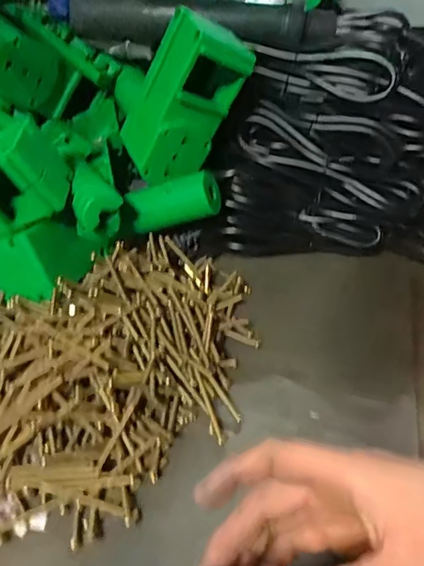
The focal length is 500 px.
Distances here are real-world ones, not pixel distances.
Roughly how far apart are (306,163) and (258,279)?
104 millimetres

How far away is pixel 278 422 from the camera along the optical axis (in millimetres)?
322

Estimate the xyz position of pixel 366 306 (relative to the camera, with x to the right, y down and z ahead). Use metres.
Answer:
(0.133, 0.020, 0.423)

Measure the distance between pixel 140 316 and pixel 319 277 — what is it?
17.1 centimetres

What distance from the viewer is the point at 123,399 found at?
310 millimetres

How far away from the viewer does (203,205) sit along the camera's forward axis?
363mm

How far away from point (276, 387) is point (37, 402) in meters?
0.152

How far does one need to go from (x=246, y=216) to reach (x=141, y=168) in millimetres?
93

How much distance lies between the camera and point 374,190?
1.294ft

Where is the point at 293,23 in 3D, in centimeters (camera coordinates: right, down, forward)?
(6.3, -19.9, 38.0)

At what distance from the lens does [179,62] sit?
34.4cm

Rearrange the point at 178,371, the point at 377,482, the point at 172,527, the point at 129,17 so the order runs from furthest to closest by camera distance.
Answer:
1. the point at 129,17
2. the point at 178,371
3. the point at 172,527
4. the point at 377,482

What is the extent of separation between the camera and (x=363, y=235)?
0.410 meters

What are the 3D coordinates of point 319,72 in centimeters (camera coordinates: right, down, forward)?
(8.4, -16.4, 38.5)

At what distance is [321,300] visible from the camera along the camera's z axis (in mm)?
428

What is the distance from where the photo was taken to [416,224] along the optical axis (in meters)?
0.429

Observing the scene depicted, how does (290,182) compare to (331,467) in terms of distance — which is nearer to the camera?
(331,467)

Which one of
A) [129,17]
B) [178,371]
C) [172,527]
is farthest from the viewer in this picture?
[129,17]

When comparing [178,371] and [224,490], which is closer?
[224,490]

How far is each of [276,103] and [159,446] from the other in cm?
27.8

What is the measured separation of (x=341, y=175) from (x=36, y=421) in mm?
284

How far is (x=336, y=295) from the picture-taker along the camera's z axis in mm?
429
